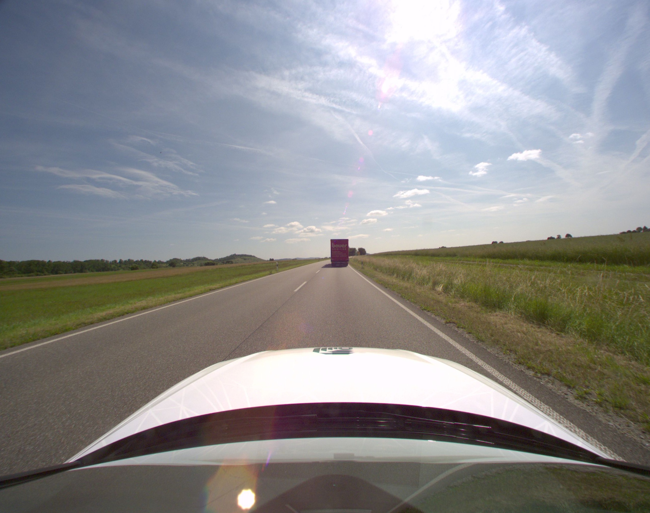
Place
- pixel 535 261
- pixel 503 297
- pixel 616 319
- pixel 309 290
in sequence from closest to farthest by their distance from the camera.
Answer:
pixel 616 319 → pixel 503 297 → pixel 309 290 → pixel 535 261

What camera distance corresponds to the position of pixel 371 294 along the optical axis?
31.3ft

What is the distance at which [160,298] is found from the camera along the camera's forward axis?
10.1 meters

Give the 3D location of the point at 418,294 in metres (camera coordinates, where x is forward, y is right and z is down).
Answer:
(9.32, 3.40, 1.51)

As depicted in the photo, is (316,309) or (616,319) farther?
(316,309)

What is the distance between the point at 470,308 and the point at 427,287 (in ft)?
14.1

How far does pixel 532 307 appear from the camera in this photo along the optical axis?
554cm

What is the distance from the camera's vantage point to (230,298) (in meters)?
9.27

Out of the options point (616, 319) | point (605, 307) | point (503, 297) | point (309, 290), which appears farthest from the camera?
point (309, 290)

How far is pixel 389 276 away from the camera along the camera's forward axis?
17.7 m

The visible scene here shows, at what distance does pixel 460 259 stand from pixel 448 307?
64.9 feet

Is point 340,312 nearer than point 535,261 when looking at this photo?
Yes

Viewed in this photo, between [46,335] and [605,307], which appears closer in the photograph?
[605,307]

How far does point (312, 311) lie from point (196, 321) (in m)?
2.93

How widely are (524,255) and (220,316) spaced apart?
20.7 meters

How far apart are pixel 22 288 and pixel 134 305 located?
74.8 metres

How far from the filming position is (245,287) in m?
12.9

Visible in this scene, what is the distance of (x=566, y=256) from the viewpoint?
1423 centimetres

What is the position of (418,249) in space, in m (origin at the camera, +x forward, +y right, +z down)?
(43.57, 15.89, -0.99)

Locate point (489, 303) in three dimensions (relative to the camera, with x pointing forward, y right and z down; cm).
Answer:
(688, 452, 136)

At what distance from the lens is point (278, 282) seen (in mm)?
14975

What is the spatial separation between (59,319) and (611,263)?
21770mm

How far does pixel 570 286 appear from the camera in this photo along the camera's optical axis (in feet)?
22.6
